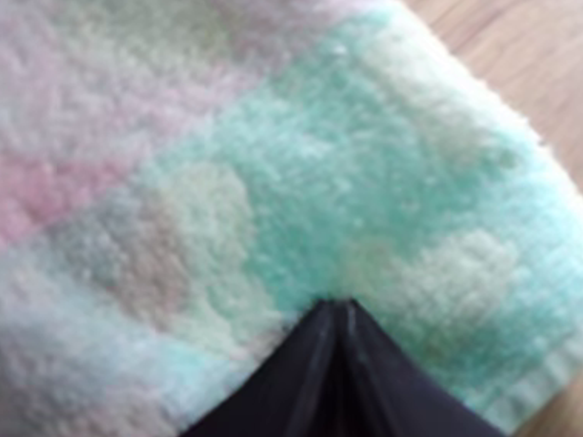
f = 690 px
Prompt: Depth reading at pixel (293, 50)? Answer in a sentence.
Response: The depth of pixel (293, 50) is 5.6 in.

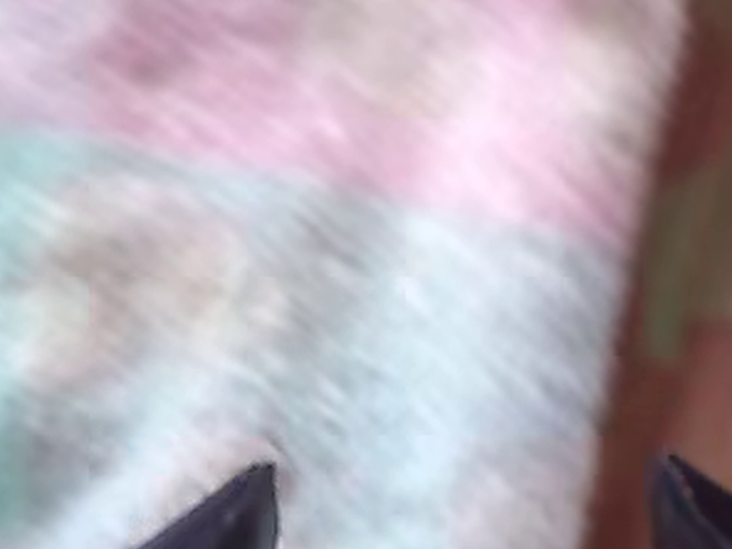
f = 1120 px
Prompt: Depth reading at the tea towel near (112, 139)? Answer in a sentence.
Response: The depth of the tea towel near (112, 139) is 7.0 in.

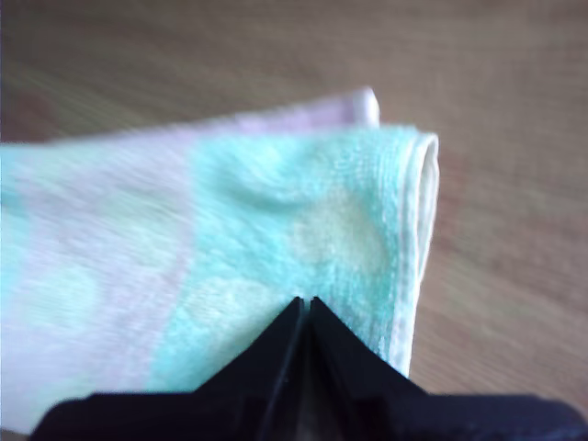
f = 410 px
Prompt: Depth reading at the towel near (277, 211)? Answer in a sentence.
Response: The depth of the towel near (277, 211) is 5.7 in.

